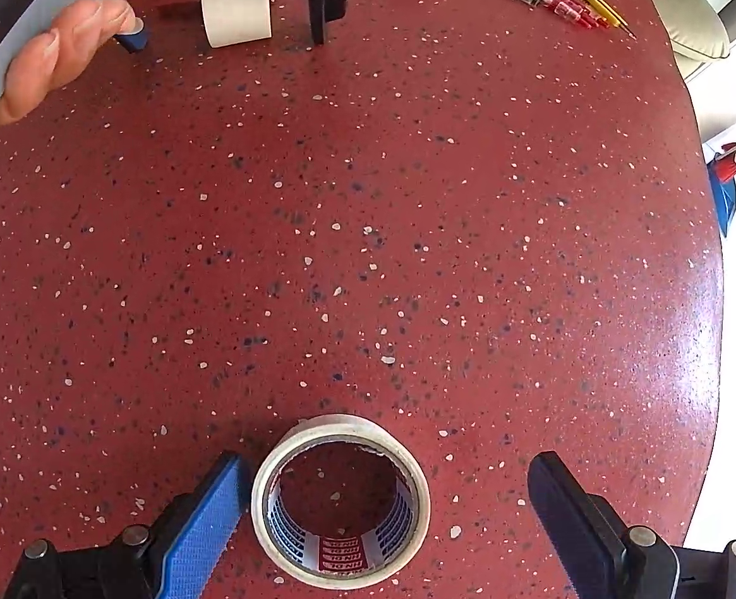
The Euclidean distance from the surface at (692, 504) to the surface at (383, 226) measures 219mm.
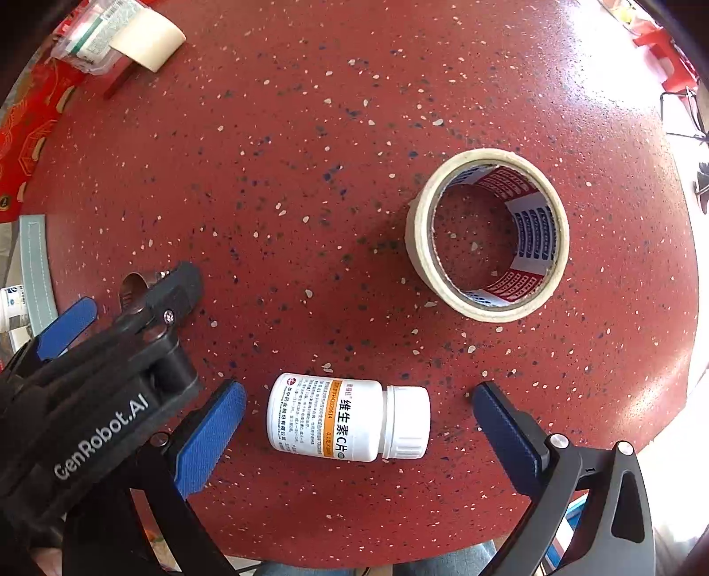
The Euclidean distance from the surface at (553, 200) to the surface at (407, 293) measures 59mm.
